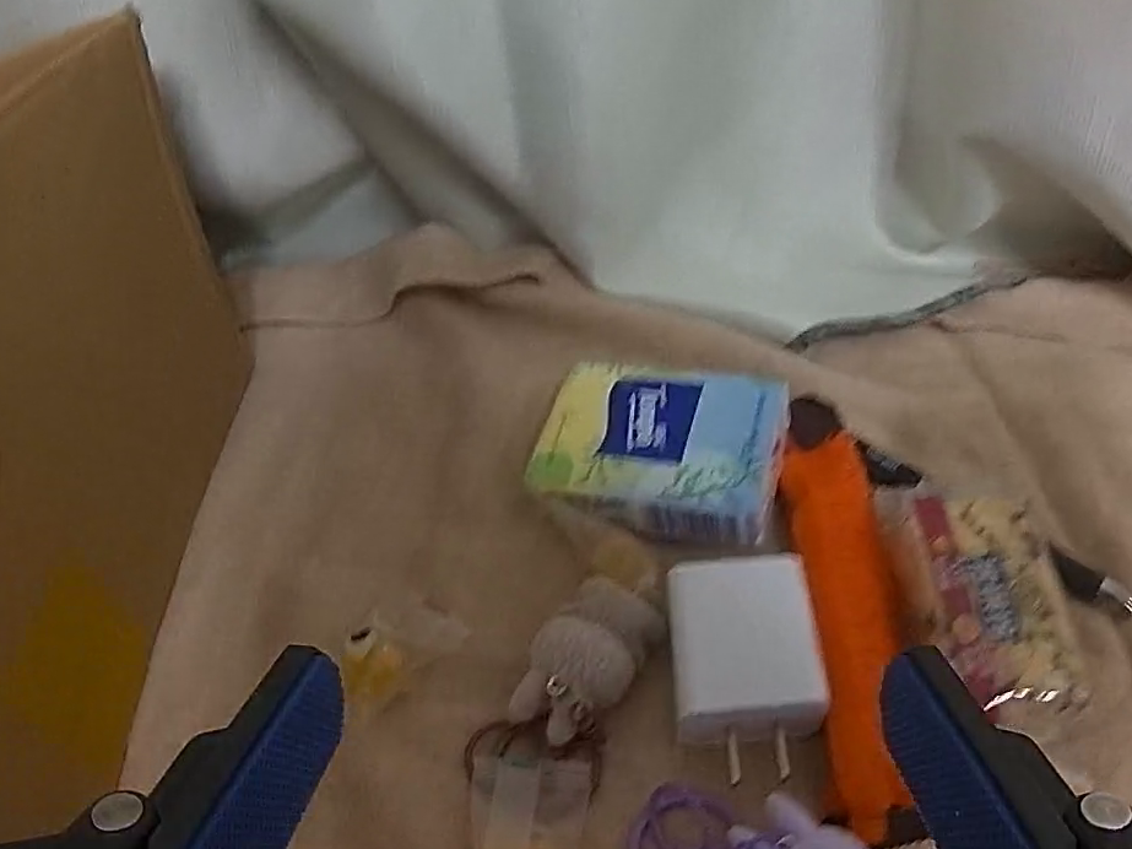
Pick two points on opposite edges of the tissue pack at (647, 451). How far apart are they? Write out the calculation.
True size ≈ 7.3 cm
Edge pixels: (539, 435), (777, 471)
Apparent size = √((777 - 539)² + (471 - 435)²) = 241 px
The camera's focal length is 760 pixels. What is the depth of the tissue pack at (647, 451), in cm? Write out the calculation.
Depth = focal length × true size / apparent size = 760 × 7.3 / 241 = 23.0 cm
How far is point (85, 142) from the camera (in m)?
0.17
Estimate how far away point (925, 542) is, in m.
0.19
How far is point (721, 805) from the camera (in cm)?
17.3
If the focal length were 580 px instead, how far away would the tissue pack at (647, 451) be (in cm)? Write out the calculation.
Depth = focal length × true size / apparent size = 580 × 7.3 / 241 = 17.6 cm
